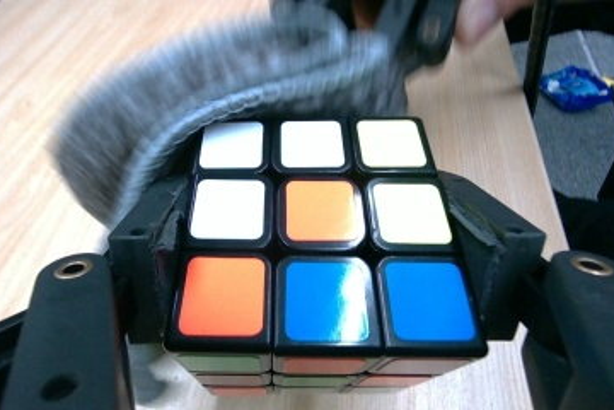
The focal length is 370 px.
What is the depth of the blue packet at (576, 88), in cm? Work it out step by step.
Physical span ≈ 17.0 cm
Opposite edges: (550, 97), (600, 80)
Span in pixels = √((600 - 550)² + (97 - 80)²) = 53 px
Depth = focal length · physical span / span in pixels = 370 · 17.0 / 53 = 118.7 cm
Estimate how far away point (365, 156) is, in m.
0.092
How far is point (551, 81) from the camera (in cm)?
123.3
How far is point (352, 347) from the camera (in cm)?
6.7
